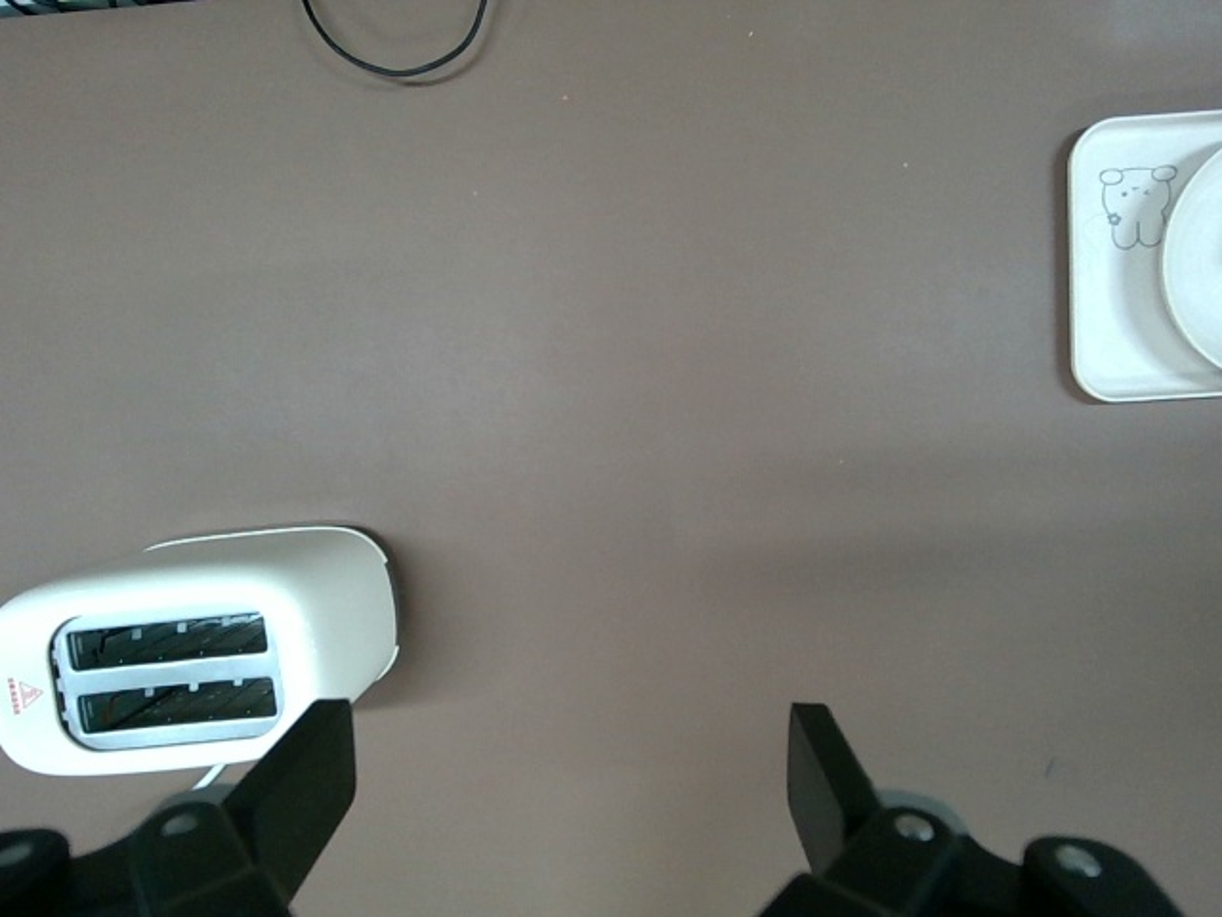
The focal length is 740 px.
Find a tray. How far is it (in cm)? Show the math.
Pixel: (1108, 323)
Edge pixels: (1145, 117), (1145, 400)
Size in pixels = 400 − 117 = 283 px
Real size ≈ 22.1 cm
Distance from the camera = focal length × real size ÷ size in pixels = 740 × 22.1 ÷ 283 = 57.8 cm
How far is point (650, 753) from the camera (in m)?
0.627
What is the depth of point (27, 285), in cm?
60.7
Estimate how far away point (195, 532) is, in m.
0.621
